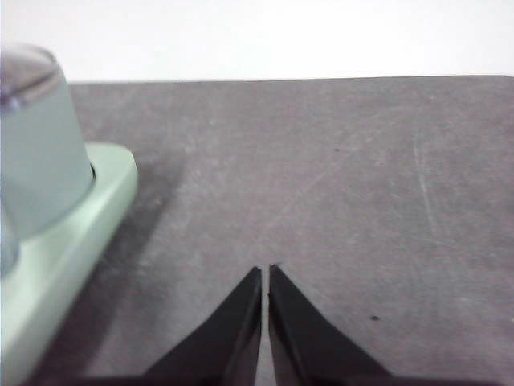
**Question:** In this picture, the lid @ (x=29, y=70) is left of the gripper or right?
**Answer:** left

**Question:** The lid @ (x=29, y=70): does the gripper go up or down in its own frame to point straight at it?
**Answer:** up

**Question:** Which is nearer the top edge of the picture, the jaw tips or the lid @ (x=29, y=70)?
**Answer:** the lid @ (x=29, y=70)

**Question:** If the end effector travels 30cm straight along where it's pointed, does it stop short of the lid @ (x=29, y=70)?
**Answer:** no

